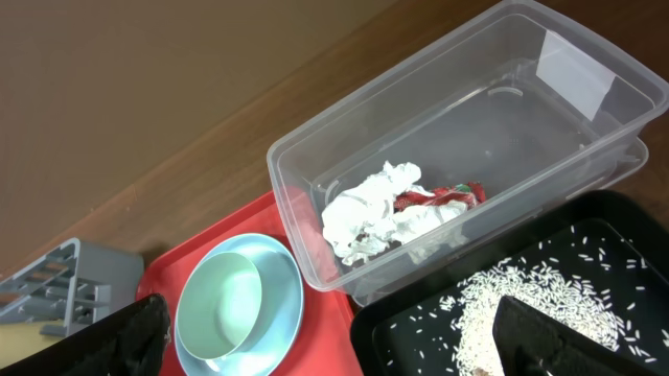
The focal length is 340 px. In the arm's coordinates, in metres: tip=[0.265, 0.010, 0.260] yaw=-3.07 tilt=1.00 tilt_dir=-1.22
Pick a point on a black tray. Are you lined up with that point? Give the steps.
Black tray: at (607, 218)
Where the gripper would land if lowered straight down: (446, 359)
Gap right in the picture ≈ 0.159 m
Gap up in the picture ≈ 0.112 m
Picture right, in the arm's axes = (cos(yaw), sin(yaw)) = (cos(-3.07), sin(-3.07)) = (-0.997, -0.072)
Picture up, in the arm's axes = (-sin(yaw), cos(yaw)) = (0.072, -0.997)
Move = gap right * picture right + gap up * picture up = 0.159 * (-0.997, -0.072) + 0.112 * (0.072, -0.997) = (-0.150, -0.123) m
Goal = tip + move = (0.265, 0.010) + (-0.150, -0.123) = (0.115, -0.113) m
Distance to move = sqrt((-0.150)^2 + (-0.123)^2) = 0.194 m
Lined up (within 0.02 m)? 0.194 >= 0.02, so no
